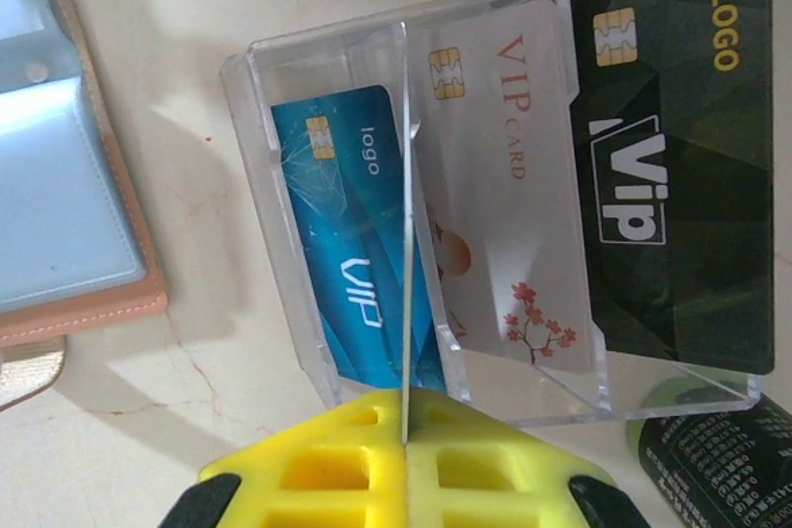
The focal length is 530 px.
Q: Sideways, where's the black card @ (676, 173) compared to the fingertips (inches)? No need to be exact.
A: 2 inches to the right.
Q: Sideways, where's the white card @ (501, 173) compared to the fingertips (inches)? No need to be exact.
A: 1 inch to the right.
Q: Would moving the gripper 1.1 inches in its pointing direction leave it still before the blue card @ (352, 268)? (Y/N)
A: Y.
